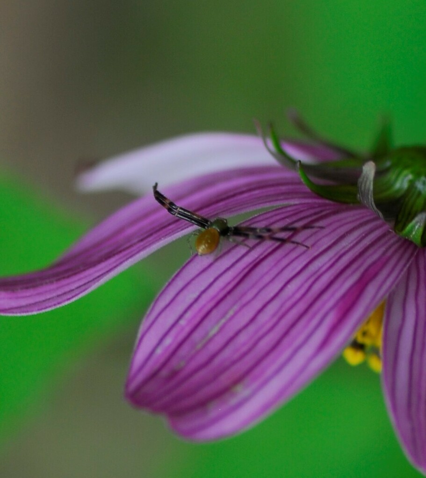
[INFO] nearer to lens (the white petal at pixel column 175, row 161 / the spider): the spider
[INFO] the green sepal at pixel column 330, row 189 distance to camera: 4 inches
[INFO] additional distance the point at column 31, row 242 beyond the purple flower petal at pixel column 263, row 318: 3 inches
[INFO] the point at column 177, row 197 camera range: 4 inches
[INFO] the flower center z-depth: 5 inches
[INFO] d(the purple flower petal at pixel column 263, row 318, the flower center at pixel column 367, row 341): 1 inch
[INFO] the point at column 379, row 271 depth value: 4 inches
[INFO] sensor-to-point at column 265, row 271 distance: 4 inches
